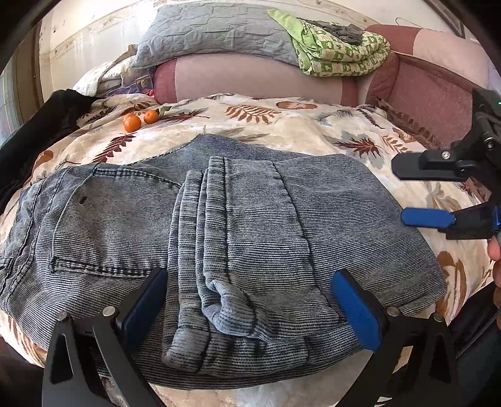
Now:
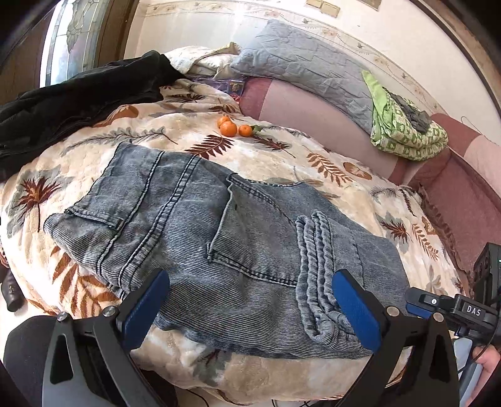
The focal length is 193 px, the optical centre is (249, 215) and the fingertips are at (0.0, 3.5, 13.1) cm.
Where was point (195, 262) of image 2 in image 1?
[46, 276]
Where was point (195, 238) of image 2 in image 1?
[44, 251]
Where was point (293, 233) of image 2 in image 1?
[173, 198]
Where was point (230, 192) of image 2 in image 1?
[81, 185]
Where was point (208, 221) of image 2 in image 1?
[51, 228]
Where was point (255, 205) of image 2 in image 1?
[122, 187]
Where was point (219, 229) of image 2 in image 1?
[54, 233]
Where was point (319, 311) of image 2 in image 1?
[188, 308]
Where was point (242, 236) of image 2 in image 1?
[81, 229]
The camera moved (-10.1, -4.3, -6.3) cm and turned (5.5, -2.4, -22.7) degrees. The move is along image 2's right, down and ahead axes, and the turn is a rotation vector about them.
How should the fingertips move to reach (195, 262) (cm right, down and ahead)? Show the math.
Match in image 1: (46, 276)
Lens distortion: too large to triangulate
Depth by eye ~ 13.6 cm
Right of the camera ~ -4.0 cm
Down from the camera ~ 3.5 cm
Offset = (right, down, depth) - fingertips = (-4.0, 3.5, 13.6) - (0.0, 3.5, 13.1) = (-4.0, 0.0, 0.5) cm
Between the fingers? maybe
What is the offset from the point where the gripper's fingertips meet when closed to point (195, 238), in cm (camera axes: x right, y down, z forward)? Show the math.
Match in image 1: (44, 251)
Lens distortion: too large to triangulate
Depth by eye ~ 14.4 cm
Right of the camera ~ -4.2 cm
Down from the camera ~ 1.8 cm
Offset = (right, down, depth) - fingertips = (-4.2, 1.8, 14.4) - (0.0, 3.5, 13.1) = (-4.2, -1.7, 1.3) cm
Between the fingers? no
